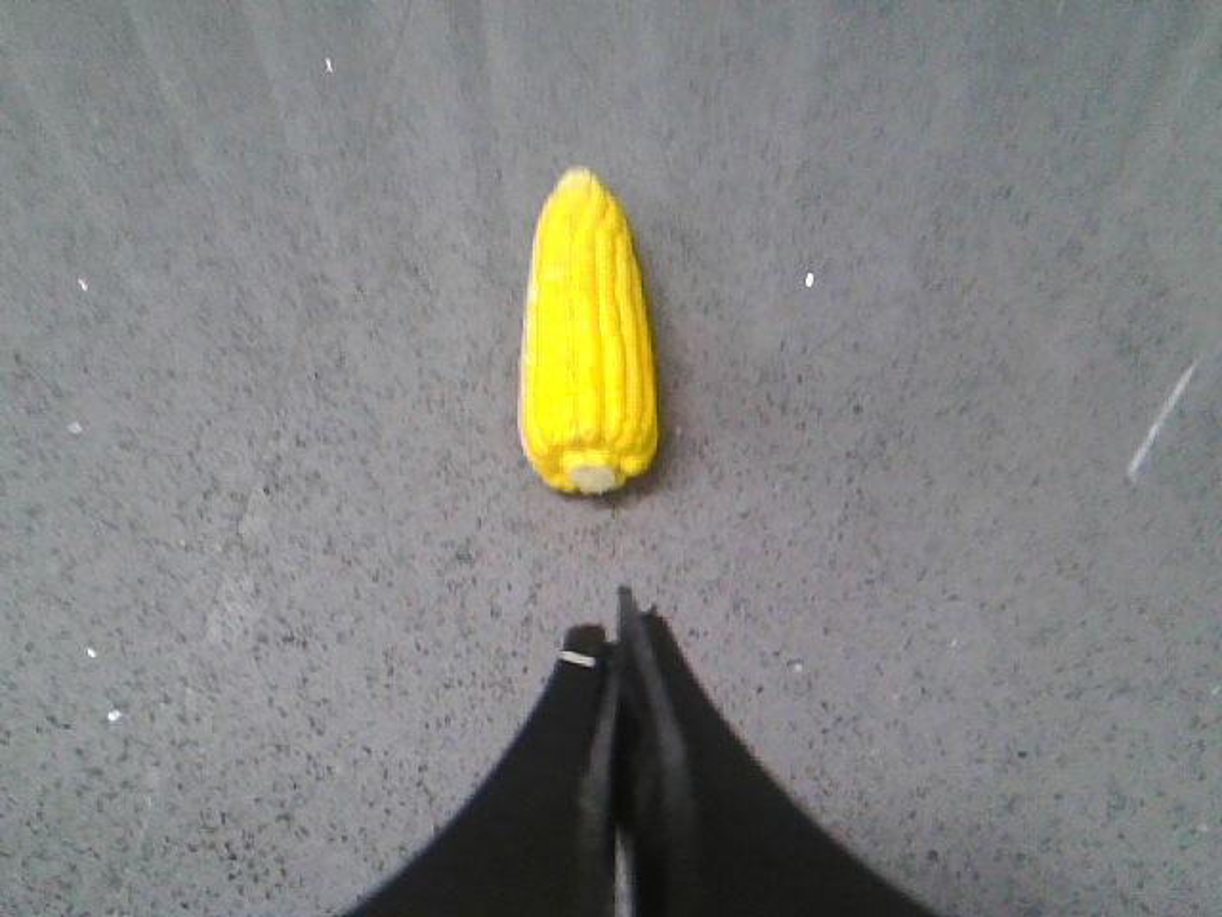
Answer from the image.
To pick up the corn @ 587,400, how wide is it across?
(A) 48 mm
(B) 25 mm
(A)
What's the distance from my viewpoint to the corn @ 587,400?
(A) 614 mm
(B) 330 mm
(C) 178 mm
(B)
